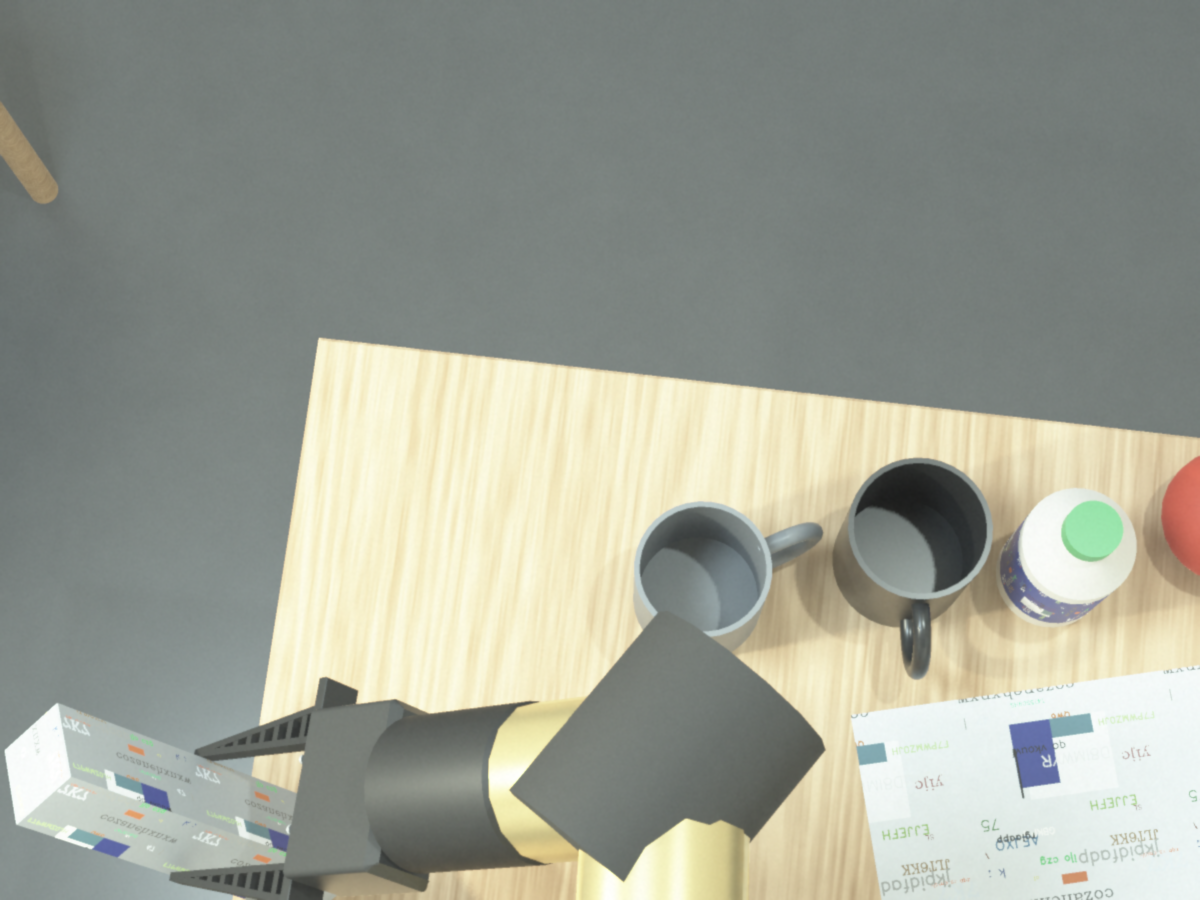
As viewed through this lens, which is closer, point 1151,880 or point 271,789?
point 271,789

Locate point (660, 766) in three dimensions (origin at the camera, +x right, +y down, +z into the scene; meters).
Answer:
(0.024, 0.127, 0.937)

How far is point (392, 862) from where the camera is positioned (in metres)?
1.055

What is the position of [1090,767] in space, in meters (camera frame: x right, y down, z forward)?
(0.275, 0.178, 1.314)

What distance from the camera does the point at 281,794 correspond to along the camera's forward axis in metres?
1.213

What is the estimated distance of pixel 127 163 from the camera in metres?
2.320

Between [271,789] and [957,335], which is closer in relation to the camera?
[271,789]

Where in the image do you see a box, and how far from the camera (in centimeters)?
(143,798), 112.0 centimeters

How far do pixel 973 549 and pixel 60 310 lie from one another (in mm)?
1246

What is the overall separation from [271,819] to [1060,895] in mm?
440

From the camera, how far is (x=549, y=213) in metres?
2.304

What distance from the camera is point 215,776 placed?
1.178m

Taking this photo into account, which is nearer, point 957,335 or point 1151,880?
point 1151,880

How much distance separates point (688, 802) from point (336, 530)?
0.463 m

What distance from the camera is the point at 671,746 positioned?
93.9 cm

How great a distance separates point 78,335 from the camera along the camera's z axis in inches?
89.74

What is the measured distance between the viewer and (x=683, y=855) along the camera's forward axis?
930 mm

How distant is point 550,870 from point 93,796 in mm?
299
